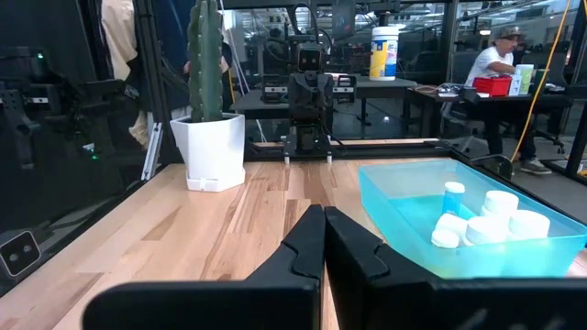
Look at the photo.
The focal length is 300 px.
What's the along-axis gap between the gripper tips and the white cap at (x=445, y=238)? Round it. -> 18 cm
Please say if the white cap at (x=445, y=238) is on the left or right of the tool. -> right
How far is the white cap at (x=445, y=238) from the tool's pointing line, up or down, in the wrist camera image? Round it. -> down 13 cm
